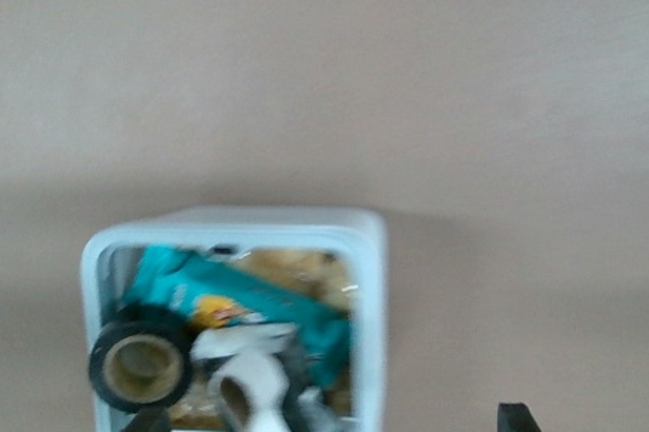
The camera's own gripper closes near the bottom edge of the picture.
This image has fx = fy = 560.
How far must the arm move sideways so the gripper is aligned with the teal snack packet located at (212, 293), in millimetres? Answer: left: 69mm
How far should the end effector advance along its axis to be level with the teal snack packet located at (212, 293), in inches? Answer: around 4.7in
